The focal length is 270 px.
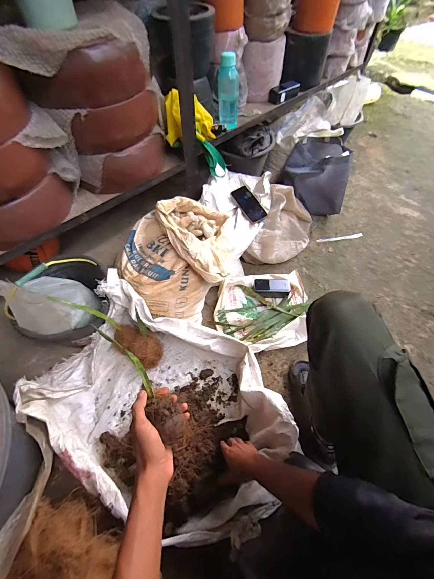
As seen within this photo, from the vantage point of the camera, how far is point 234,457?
599 millimetres

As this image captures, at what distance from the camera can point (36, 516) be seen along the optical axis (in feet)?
1.879

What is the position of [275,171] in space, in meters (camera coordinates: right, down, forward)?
(0.269, -0.546, 1.247)

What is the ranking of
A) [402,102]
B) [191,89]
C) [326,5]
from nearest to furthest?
[191,89] < [326,5] < [402,102]

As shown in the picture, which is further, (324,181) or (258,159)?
(258,159)

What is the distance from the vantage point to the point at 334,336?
40.8 centimetres

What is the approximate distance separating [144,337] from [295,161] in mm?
979

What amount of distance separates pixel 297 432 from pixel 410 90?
7.373 feet

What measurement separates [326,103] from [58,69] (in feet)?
3.445

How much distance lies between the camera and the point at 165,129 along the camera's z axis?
0.876m

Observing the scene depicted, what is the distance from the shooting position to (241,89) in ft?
3.376

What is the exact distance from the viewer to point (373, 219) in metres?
1.199

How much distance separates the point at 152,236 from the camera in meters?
0.860

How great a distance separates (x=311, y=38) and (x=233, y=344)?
1.152 meters

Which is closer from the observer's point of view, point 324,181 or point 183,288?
point 183,288

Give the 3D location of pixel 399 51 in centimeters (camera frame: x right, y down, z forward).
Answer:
(132.5, -172.7, 196.0)

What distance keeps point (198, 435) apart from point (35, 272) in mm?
567

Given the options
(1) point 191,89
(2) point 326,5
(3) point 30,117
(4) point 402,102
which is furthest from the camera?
(4) point 402,102

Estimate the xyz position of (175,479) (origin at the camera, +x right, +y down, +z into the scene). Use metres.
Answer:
(-0.096, 0.441, 0.628)

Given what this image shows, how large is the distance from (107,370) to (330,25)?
1.434 metres

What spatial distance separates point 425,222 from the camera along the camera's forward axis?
3.856 feet

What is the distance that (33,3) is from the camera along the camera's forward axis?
1.878 ft
